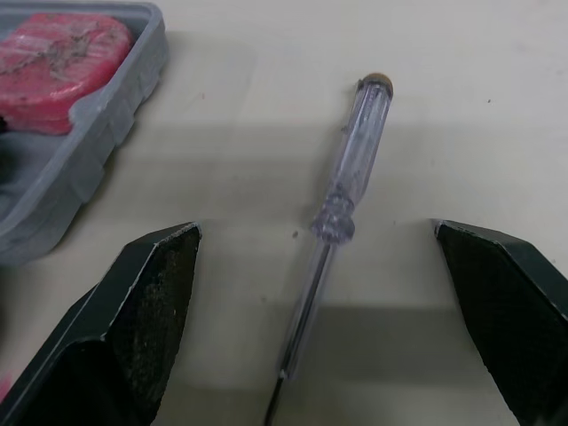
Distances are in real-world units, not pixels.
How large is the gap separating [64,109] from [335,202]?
97 millimetres

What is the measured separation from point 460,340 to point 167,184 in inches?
3.78

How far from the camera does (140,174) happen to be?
0.116 m

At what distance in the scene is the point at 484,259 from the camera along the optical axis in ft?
0.247

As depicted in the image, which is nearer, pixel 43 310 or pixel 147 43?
pixel 43 310

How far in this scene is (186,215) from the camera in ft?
0.352

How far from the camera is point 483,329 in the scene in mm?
75

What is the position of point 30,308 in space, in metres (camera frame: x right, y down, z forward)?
(-0.069, 0.025, 0.093)

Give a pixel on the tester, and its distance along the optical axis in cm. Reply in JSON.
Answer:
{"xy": [350, 168], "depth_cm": 10.6}

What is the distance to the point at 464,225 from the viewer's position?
0.304 ft

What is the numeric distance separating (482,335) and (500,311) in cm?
1.3

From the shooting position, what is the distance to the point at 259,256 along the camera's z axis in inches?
3.92

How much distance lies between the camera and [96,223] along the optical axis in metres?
0.107

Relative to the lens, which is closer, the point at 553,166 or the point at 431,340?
the point at 431,340

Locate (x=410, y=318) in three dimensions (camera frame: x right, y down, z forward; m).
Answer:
(0.032, 0.027, 0.089)

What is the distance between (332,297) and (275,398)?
1.12 inches

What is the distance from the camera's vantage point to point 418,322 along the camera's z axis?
0.291 ft

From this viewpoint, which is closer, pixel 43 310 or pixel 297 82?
pixel 43 310
